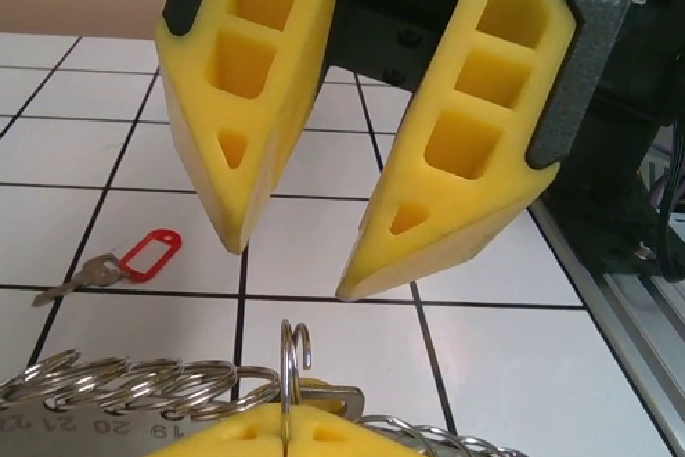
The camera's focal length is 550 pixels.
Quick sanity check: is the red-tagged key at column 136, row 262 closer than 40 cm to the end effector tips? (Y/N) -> Y.
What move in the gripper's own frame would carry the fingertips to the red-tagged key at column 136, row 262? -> 8.7 cm left, 8.7 cm down, 21.5 cm forward.
